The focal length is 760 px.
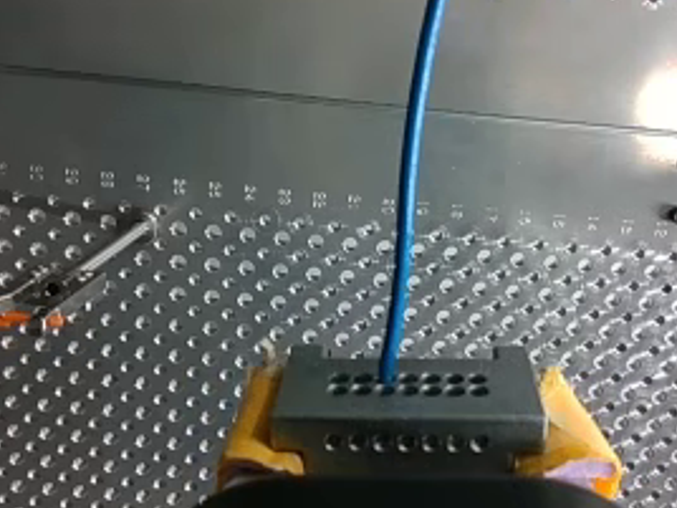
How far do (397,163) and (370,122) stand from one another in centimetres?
2.7

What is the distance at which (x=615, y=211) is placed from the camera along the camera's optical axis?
1.415ft

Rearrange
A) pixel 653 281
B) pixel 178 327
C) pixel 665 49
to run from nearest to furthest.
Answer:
pixel 665 49 < pixel 653 281 < pixel 178 327

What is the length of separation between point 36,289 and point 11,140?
14.9 centimetres

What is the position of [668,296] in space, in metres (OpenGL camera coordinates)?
(0.197, -0.026, -0.443)

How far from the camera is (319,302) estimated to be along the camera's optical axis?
0.457 m

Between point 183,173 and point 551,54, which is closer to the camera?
point 551,54

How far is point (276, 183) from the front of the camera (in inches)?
17.34

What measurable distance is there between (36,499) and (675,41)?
0.480 m

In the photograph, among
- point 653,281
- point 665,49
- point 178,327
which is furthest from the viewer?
point 178,327

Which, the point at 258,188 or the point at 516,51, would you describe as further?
the point at 258,188

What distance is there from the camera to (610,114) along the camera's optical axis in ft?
1.369

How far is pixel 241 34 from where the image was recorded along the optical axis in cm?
42.1

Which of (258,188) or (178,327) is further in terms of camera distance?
(178,327)

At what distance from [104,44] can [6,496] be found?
0.296m

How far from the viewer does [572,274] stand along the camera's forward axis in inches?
17.44

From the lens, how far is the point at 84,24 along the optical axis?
0.425 m

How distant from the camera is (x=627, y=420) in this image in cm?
46.6

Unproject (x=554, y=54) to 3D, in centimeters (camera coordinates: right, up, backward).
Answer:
(11.7, 10.8, -41.1)

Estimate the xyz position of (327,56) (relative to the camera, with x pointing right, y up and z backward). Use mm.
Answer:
(-6, 107, -421)

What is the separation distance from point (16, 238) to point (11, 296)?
0.157 metres

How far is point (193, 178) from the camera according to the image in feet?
1.454

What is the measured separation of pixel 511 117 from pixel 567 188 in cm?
5.2
